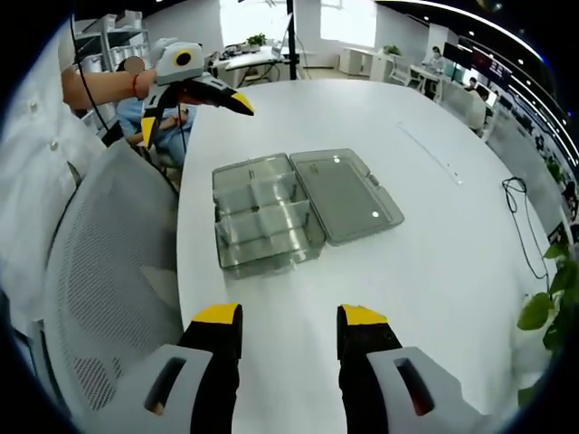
The point at column 307, row 167 from the point at column 269, row 195, distance in cm? Just the number.
7.4
How far back from the point at column 311, row 276 is the point at column 269, row 195 along the optical axis in cm? Just the number.
4.7
Determine whether the point at column 278, row 128 is positioned at a distance of less than 20 cm from the camera.
No
Depth of the point at column 307, row 167 from the viewer in cm? Just the number.
28.2
Seen from the camera, which is farther off, the point at column 298, row 370 or the point at column 373, row 182?
point at column 373, row 182
Please tell me the depth of the point at column 320, row 177 as seen from the camera. [cm] Just the number.
27.2
Say how far the point at column 320, row 177 is from the point at column 373, row 182. [cm] Just the number.
8.0
